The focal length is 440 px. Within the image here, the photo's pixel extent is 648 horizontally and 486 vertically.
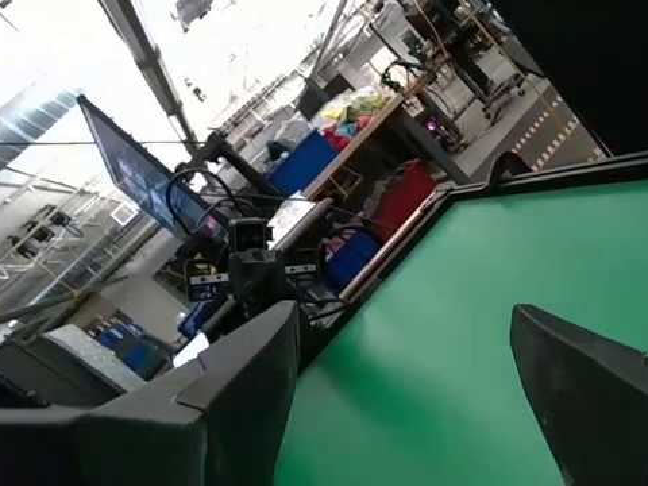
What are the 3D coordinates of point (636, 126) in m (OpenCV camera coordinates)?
(1.432, -0.536, 1.876)

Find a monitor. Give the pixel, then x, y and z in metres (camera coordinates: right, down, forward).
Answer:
(131, 170), at (-0.562, -0.212, 1.350)

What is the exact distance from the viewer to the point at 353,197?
3627mm

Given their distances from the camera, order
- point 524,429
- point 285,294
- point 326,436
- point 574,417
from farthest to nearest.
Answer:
point 285,294, point 326,436, point 524,429, point 574,417

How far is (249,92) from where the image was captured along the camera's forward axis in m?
4.869

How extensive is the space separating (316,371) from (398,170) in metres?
3.066

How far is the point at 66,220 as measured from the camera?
4.732 m

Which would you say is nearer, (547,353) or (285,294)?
(547,353)

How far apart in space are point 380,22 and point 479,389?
17.235ft

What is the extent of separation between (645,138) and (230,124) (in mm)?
3938

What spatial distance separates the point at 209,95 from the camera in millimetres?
4793

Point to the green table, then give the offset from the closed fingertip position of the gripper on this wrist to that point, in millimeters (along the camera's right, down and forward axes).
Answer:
(577, 243), offset (213, -19, 278)

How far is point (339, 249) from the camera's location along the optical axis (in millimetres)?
2764

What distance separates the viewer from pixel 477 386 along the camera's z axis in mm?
352

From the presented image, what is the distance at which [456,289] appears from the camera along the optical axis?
0.517 metres

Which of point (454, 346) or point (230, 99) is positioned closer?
point (454, 346)

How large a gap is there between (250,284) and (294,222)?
2.519 ft

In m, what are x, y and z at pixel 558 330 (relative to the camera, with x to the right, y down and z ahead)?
(0.048, 0.018, 0.085)

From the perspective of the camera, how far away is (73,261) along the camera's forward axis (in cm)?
474.2
